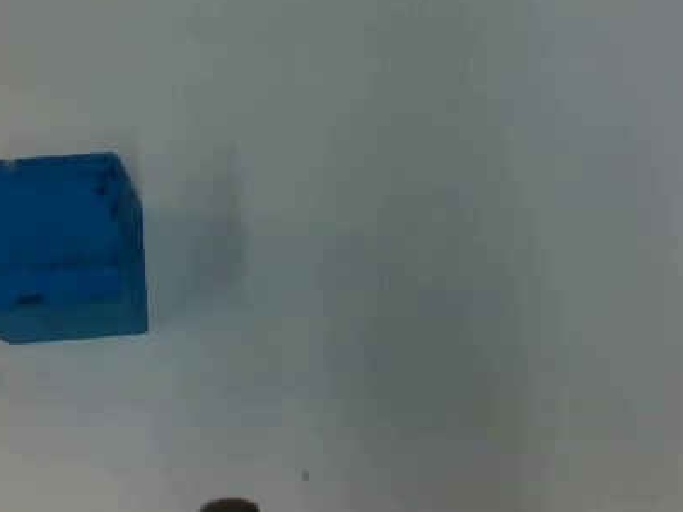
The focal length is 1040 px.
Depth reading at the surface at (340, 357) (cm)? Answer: 36.6 centimeters.
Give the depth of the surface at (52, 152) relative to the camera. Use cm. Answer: 39.0 centimeters.
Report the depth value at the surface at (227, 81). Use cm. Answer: 40.1 centimeters.
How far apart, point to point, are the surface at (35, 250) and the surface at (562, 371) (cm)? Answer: 18.3 centimeters.
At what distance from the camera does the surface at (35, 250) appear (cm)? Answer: 32.5 centimeters.
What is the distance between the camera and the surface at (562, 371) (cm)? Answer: 36.6 centimeters.
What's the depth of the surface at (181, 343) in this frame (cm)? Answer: 36.7 centimeters.
